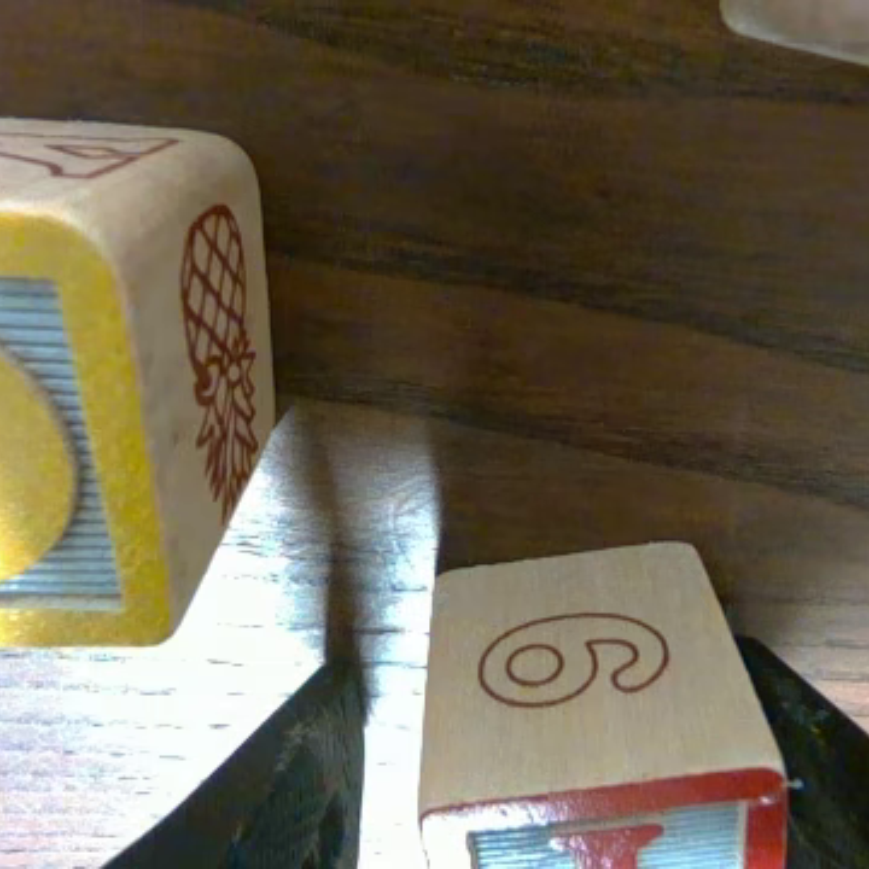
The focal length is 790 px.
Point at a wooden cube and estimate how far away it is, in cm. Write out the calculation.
Location: (604, 763)
Opposite edges: (426, 706), (759, 706)
Size in the image = 759 - 426 = 333 px
True size ≈ 2.9 cm
Distance = focal length · true size / size in the image = 790 · 2.9 / 333 = 6.9 cm
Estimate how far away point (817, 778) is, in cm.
6.5
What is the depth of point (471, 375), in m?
0.078
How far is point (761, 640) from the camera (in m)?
0.096
